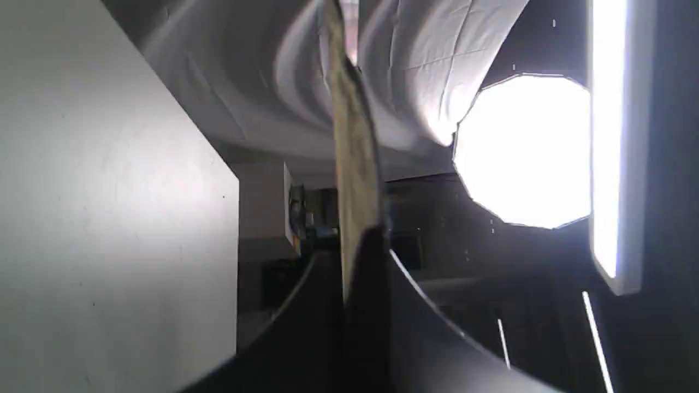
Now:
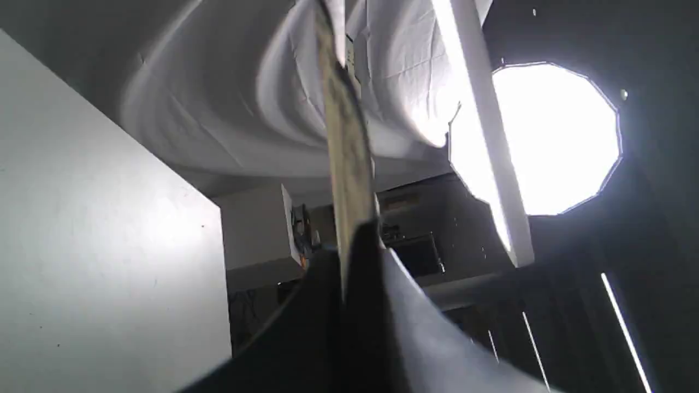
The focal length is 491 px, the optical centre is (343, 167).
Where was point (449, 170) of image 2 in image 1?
[451, 170]
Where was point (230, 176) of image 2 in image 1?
[234, 146]
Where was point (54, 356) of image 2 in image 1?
[89, 315]
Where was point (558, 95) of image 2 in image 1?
[571, 110]
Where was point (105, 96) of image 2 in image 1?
hidden
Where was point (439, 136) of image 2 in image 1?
[447, 134]
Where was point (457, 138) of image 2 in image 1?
[464, 140]
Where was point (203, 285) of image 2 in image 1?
[220, 255]
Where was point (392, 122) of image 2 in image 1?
[403, 114]
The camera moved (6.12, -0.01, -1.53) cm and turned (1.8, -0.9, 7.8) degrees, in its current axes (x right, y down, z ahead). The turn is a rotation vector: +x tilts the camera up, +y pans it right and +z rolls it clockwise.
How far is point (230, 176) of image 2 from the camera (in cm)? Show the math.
In image 1: (234, 146)
Lens distortion: small
With the camera's turn undone = (234, 146) rotated by (-1.8, 0.9, -7.8) degrees = (241, 176)
Disparity in x = 241 - 230 = 11 px
Pixels from centre = 241 - 343 = -102 px
Depth = (focal length · move right - pixels from centre · move ahead) / disparity = (491 · 6.12 - (-102) · (-1.53)) / 11 = (3004.92 - 156.06) / 11 = 2848.86 / 11 = 259.0 cm
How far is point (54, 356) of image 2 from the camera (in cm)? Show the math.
In image 1: (89, 315)
Lens distortion: small
With the camera's turn undone = (89, 315) rotated by (-1.8, 0.9, -7.8) degrees = (119, 364)
Disparity in x = 119 - 54 = 65 px
Pixels from centre = 119 - 343 = -224 px
Depth = (focal length · move right - pixels from centre · move ahead) / disparity = (491 · 6.12 - (-224) · (-1.53)) / 65 = (3004.92 - 342.72) / 65 = 2662.2 / 65 = 41.0 cm
